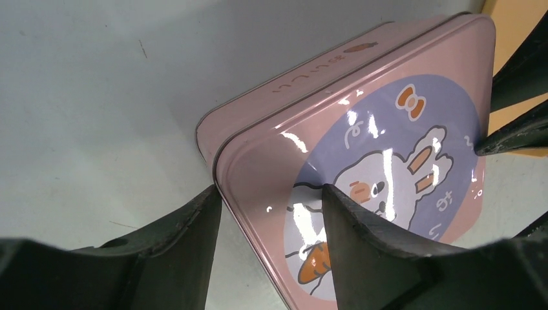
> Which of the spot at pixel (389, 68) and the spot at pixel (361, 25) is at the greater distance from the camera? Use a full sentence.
From the camera's viewpoint, the farther of the spot at pixel (389, 68) and the spot at pixel (361, 25) is the spot at pixel (361, 25).
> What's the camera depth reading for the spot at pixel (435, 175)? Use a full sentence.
The estimated depth of the spot at pixel (435, 175) from the camera is 18.8 centimeters.
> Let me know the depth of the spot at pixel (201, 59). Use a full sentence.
The camera's distance to the spot at pixel (201, 59) comes out to 16.6 centimeters.
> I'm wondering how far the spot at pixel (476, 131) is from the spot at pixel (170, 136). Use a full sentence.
In the real scene, the spot at pixel (170, 136) and the spot at pixel (476, 131) are separated by 20.5 centimeters, point to point.
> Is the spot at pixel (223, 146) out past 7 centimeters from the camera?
Yes
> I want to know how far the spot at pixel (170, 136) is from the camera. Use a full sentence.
The spot at pixel (170, 136) lies at roughly 17.4 centimeters from the camera.
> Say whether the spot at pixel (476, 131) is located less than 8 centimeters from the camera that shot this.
No
